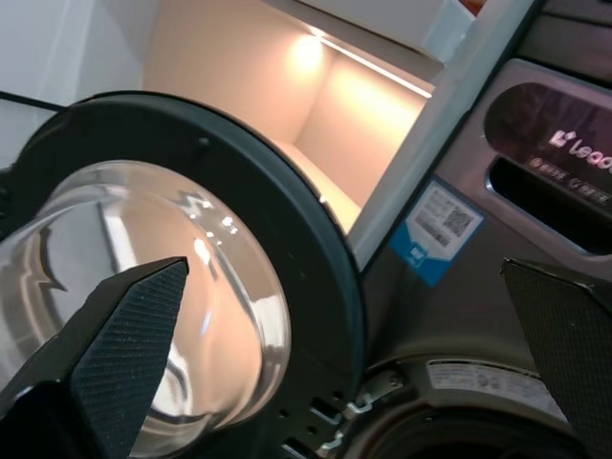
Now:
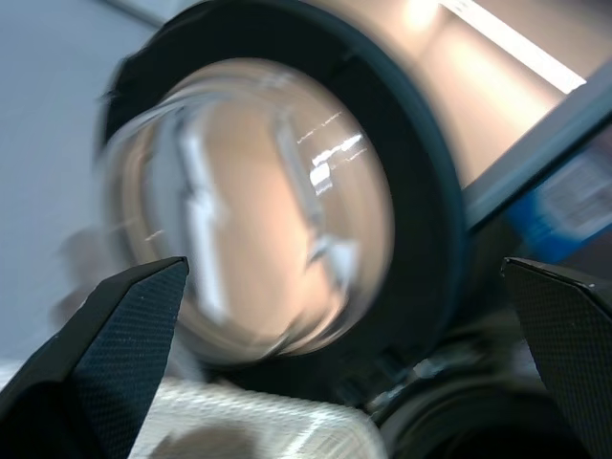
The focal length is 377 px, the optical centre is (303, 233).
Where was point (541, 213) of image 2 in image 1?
[416, 240]
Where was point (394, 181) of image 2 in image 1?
[274, 244]
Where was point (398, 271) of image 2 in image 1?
[303, 324]
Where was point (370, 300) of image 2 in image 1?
[287, 357]
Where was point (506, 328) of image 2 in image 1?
[415, 350]
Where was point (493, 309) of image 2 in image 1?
[401, 335]
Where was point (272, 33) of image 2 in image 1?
[128, 133]
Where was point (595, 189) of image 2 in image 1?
[449, 211]
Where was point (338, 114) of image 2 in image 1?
[207, 195]
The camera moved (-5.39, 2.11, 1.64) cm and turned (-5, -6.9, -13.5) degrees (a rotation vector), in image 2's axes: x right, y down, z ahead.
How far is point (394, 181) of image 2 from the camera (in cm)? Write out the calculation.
In image 1: (274, 244)
Lens distortion: small
With the camera's turn undone = (274, 244) rotated by (5, 6.9, 13.5) degrees = (321, 210)
Parallax in x = 321 − 394 = -73 px
Pixels from centre = 321 − 303 = 18 px
Depth = (focal length × move right − pixels from centre × move ahead) / parallax = (377 × (-5.39) − 18 × 1.64) / (-73) = (-2032.03 − 29.52) / (-73) = -2061.55 / (-73) = 28.2 cm
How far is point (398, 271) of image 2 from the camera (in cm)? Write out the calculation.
In image 1: (303, 324)
Lens distortion: small
With the camera's turn undone = (303, 324) rotated by (5, 6.9, 13.5) degrees = (331, 293)
Parallax in x = 331 − 398 = -67 px
Pixels from centre = 331 − 303 = 28 px
Depth = (focal length × move right − pixels from centre × move ahead) / parallax = (377 × (-5.39) − 28 × 1.64) / (-67) = (-2032.03 − 45.92) / (-67) = -2077.95 / (-67) = 31.0 cm
